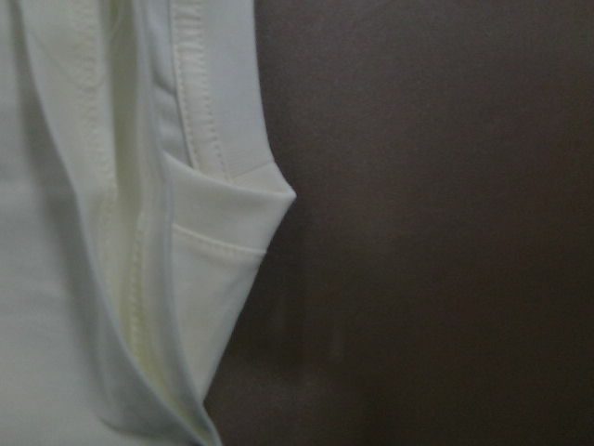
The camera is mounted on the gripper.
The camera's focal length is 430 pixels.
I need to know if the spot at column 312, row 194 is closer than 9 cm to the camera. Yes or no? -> No
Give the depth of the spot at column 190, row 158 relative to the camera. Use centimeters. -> 14.7 cm
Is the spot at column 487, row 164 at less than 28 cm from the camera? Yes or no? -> Yes
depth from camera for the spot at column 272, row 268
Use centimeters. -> 15.6 cm
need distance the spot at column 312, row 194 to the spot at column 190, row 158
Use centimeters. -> 4.5 cm
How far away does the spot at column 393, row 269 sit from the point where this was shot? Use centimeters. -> 16.7 cm
